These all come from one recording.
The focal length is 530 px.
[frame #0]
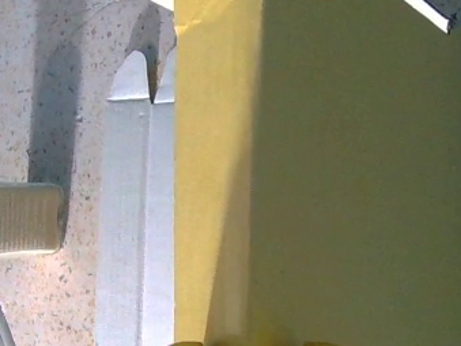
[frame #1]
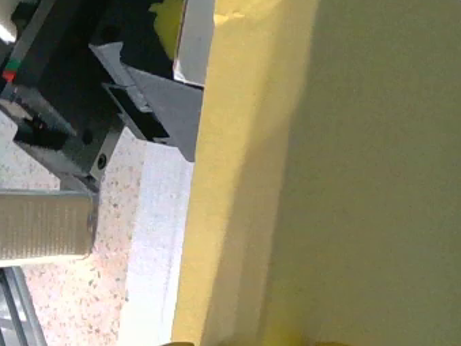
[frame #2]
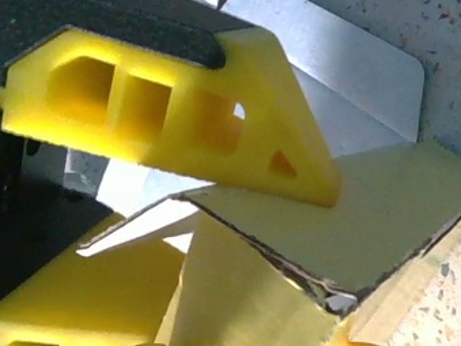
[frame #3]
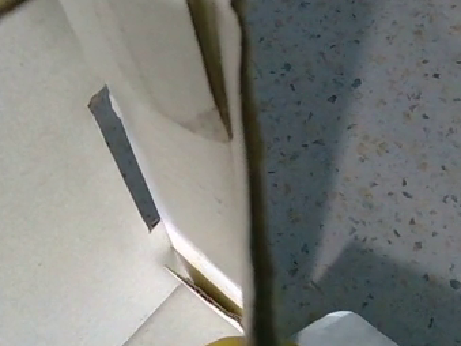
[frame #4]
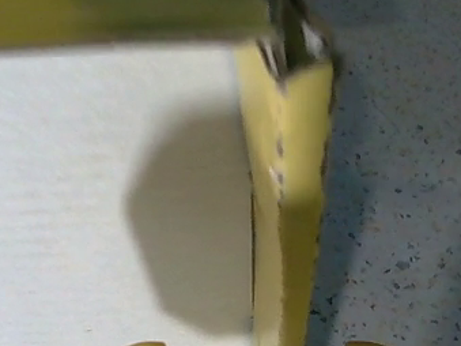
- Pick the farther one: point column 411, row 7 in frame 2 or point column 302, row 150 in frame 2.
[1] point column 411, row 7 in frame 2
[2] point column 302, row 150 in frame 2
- 1
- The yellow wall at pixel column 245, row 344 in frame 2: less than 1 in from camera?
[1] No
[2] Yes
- 1
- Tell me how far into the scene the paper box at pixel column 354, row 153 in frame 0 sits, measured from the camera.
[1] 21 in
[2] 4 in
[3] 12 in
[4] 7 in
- 2
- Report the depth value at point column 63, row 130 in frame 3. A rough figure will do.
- 4 in
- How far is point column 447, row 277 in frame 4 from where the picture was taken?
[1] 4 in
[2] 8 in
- 2
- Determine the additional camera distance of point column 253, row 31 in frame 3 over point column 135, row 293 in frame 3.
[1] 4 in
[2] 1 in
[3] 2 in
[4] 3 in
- 4
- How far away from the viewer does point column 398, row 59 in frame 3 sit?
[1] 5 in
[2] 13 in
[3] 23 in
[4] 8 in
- 4
